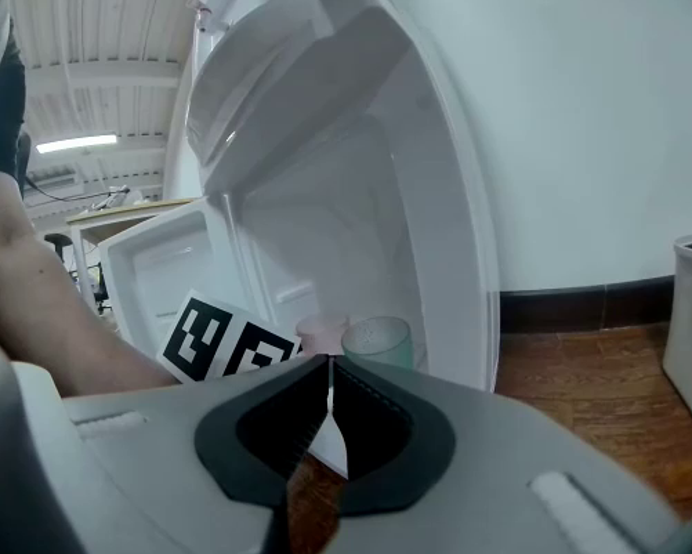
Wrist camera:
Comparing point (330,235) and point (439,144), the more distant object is point (330,235).
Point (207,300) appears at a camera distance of 14 cm.
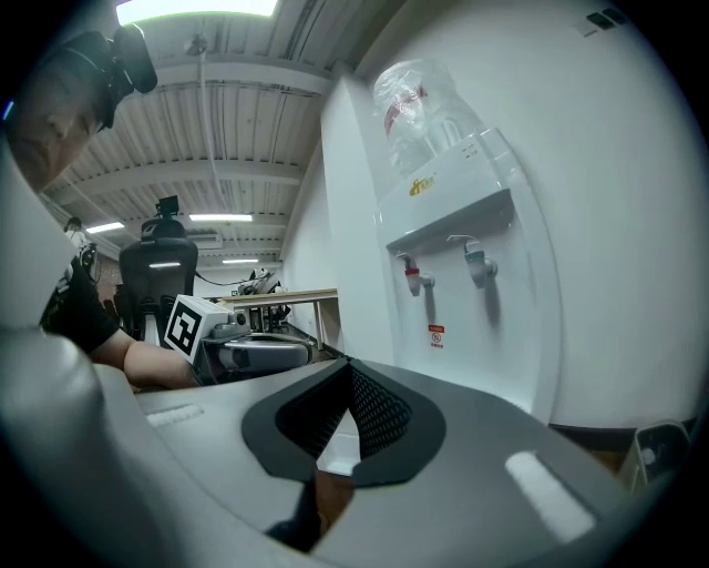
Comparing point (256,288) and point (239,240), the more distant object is point (239,240).
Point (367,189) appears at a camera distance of 73 cm.
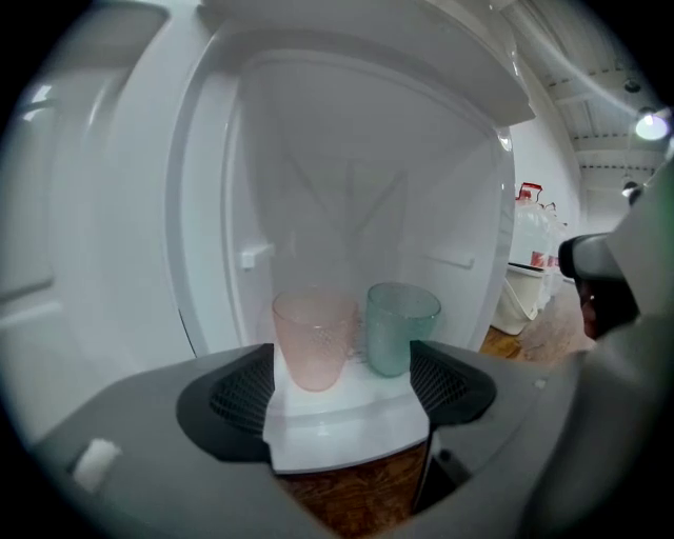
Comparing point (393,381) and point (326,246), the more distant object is point (326,246).
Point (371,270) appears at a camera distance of 28 cm.
